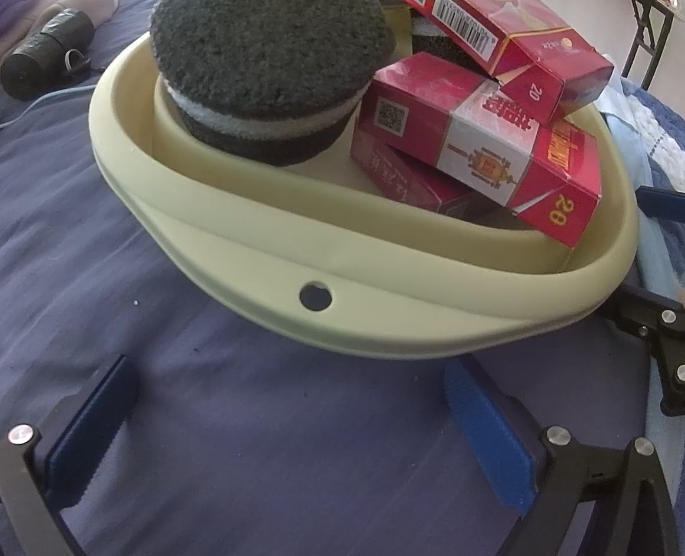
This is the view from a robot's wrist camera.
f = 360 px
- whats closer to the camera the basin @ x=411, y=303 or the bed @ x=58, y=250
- The basin.
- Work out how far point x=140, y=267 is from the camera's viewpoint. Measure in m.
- 0.128 metres.
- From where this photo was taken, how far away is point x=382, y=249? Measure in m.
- 0.070 metres.
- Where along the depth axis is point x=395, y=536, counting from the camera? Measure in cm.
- 9.3 centimetres.
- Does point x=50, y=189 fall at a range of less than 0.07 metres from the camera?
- No.
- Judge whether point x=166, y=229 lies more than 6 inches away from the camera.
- No.
